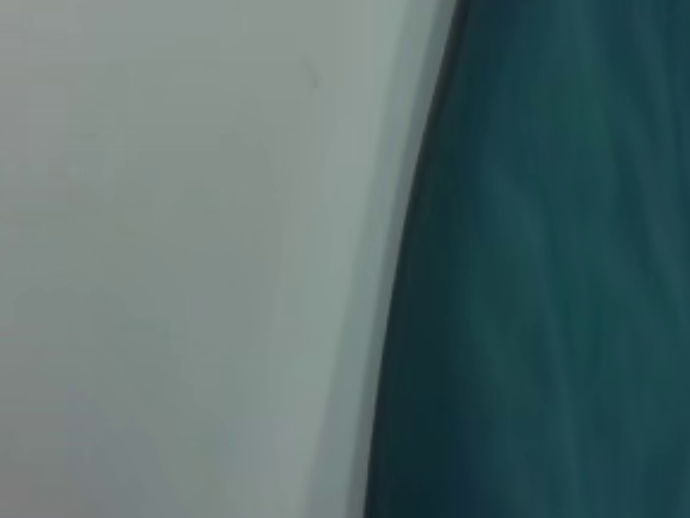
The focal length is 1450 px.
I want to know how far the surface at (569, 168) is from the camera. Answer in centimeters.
26.4
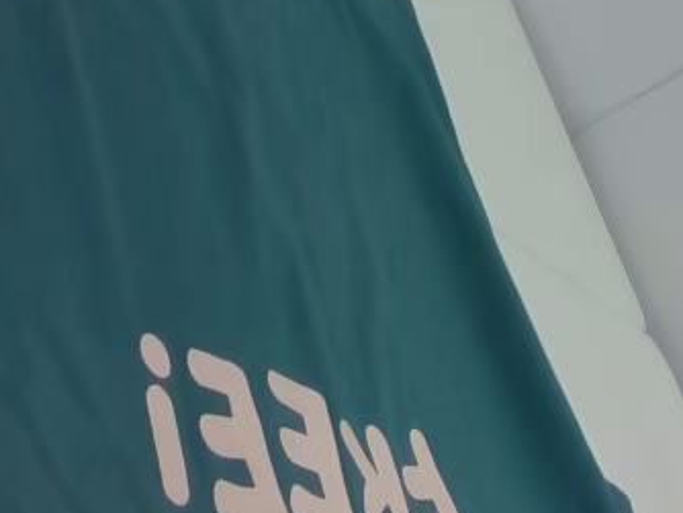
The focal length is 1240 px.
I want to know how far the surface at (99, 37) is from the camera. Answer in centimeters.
41.0
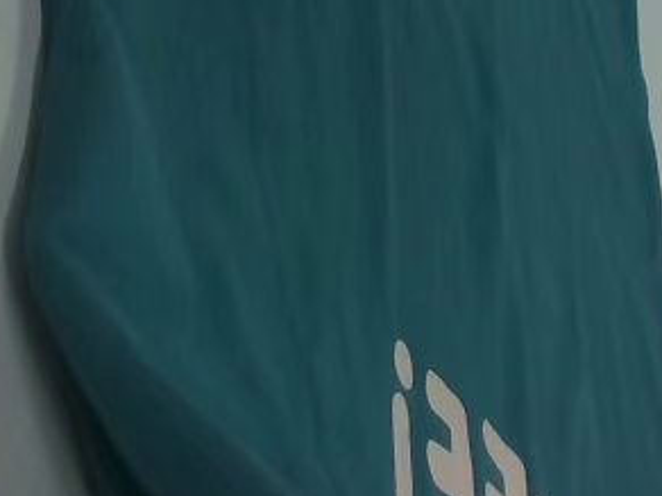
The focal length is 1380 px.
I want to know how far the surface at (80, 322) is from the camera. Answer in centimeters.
22.6
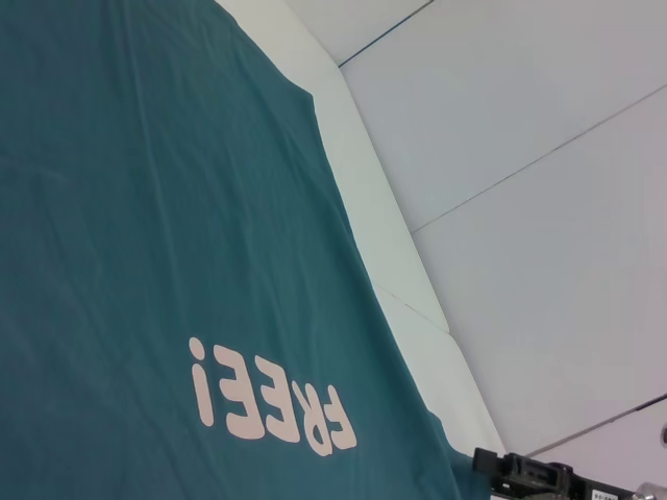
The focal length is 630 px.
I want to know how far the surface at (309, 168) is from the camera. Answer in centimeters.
69.5
